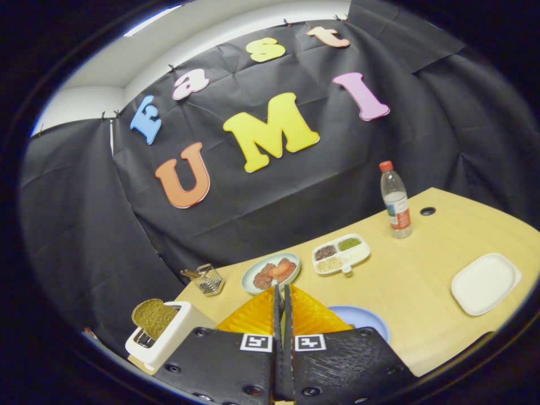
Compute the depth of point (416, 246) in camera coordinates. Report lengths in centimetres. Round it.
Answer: 33 centimetres
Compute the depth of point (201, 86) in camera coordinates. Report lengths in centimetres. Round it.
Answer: 74 centimetres
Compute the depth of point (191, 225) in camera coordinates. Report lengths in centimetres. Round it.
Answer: 86 centimetres
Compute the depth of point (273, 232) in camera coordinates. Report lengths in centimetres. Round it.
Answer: 81 centimetres
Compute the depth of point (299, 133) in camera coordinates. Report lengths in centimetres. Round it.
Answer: 73 centimetres
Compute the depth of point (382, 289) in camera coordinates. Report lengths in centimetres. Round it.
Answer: 27 centimetres
